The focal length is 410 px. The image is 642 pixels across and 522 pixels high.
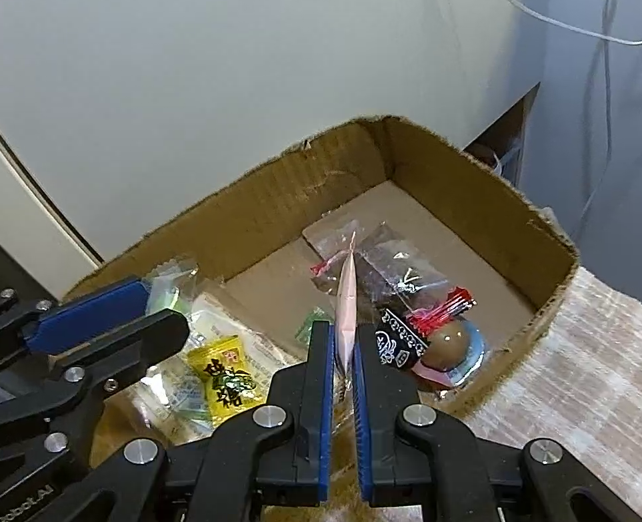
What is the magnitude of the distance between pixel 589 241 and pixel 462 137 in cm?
40.3

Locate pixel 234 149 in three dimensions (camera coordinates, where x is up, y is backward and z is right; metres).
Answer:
(0.079, -0.284, -0.063)

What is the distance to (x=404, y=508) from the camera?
171mm

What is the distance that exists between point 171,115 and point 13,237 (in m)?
0.13

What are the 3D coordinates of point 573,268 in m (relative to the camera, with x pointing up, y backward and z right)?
(-0.005, -0.156, 0.110)

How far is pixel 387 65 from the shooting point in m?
0.33

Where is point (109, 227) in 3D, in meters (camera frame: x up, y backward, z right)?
(0.020, -0.250, -0.142)

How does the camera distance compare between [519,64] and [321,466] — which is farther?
[519,64]

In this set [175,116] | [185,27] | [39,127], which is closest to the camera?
[39,127]

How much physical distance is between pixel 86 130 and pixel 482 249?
0.812ft

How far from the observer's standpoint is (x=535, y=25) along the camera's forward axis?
0.44 m

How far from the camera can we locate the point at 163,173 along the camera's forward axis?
0.26m

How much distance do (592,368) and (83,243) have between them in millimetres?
320

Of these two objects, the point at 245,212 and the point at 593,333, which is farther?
the point at 245,212

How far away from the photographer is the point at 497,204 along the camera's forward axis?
202 mm

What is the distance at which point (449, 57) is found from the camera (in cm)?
37.7

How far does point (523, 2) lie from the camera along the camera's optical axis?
15.85 inches

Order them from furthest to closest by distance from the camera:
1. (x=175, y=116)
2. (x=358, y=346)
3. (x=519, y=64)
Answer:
1. (x=519, y=64)
2. (x=175, y=116)
3. (x=358, y=346)

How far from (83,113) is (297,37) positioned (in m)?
0.16

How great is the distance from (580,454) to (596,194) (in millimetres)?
586

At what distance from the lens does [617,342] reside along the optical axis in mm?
185

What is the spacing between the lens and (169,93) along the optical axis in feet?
0.75

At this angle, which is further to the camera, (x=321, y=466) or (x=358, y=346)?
(x=358, y=346)
